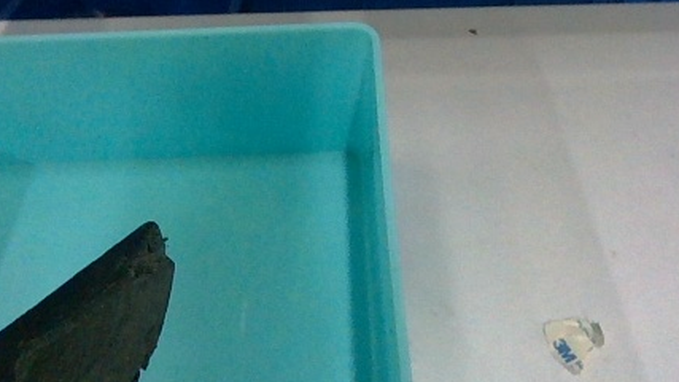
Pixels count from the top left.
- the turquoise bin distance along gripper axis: 9.1in
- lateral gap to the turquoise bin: 9.2in to the left
